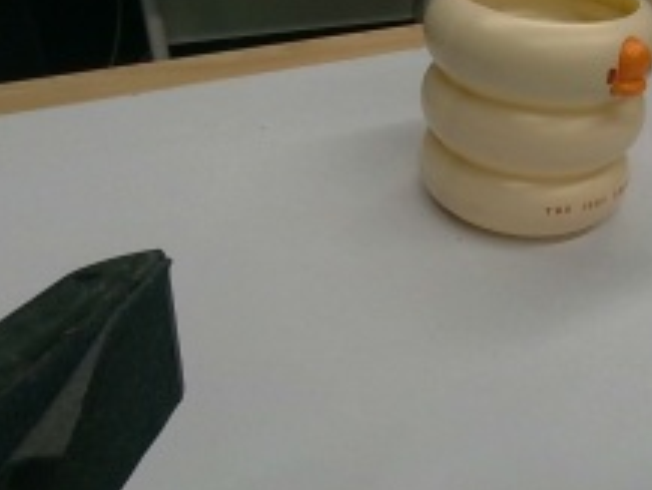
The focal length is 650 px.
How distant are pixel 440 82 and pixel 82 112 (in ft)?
0.738

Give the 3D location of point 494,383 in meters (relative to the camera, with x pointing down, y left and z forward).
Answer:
(0.049, -0.060, 0.225)

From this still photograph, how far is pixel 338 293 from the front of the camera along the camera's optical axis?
0.267 meters

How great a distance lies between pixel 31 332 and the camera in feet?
0.237

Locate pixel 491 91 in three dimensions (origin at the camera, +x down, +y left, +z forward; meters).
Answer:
(-0.061, -0.066, 0.252)

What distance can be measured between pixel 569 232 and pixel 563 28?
9.3 centimetres

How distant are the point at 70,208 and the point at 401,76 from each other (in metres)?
0.228

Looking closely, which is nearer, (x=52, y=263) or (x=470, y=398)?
(x=470, y=398)

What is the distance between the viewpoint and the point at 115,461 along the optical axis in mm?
79

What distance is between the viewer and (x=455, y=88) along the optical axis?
0.269 m

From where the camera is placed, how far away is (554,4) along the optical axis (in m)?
0.299

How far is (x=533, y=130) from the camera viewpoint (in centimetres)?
25.3

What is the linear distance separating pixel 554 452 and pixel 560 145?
0.121m

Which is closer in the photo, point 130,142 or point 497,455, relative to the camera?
point 497,455

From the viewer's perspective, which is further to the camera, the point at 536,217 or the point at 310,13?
the point at 310,13

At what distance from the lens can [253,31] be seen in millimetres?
1750

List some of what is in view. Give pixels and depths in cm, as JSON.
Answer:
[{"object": "cup", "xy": [539, 100], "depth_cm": 24.5}]

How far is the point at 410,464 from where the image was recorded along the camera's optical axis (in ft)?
0.660
